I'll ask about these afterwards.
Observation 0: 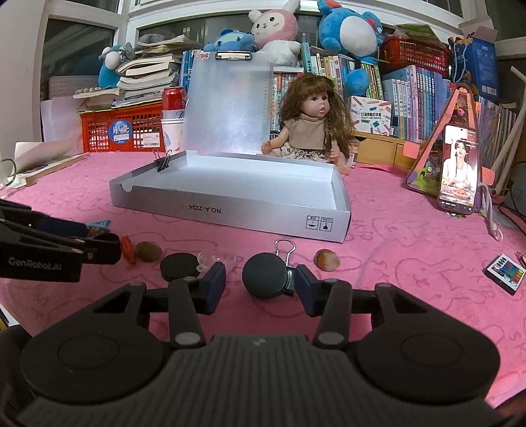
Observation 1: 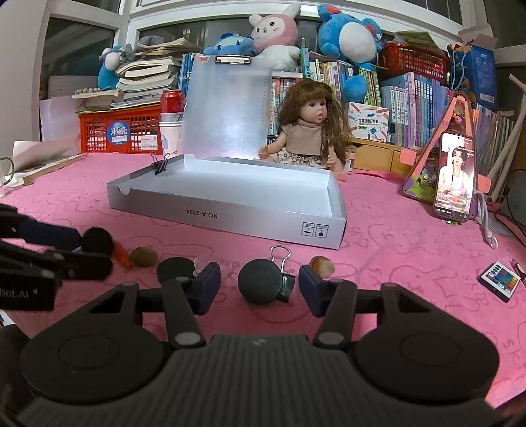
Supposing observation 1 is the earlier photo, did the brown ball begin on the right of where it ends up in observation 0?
No.

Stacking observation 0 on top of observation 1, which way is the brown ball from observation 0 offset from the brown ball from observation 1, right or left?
Right.

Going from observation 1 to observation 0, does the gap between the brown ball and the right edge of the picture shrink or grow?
Shrink.

